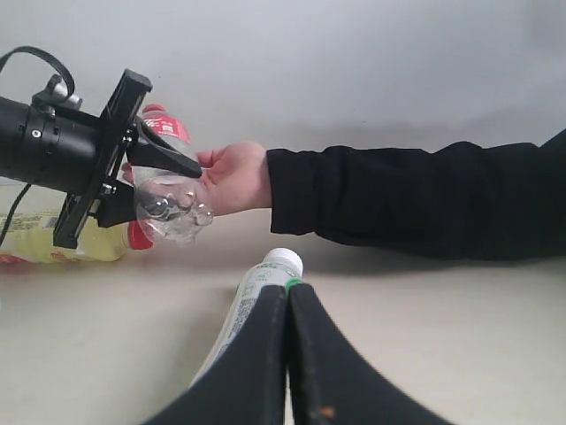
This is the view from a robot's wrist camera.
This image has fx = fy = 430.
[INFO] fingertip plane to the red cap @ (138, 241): 346 millimetres.
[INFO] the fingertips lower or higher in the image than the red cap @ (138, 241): Lower.
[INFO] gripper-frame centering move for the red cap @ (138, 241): Left 160 millimetres, then down 148 millimetres.
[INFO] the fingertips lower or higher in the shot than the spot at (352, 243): Lower.
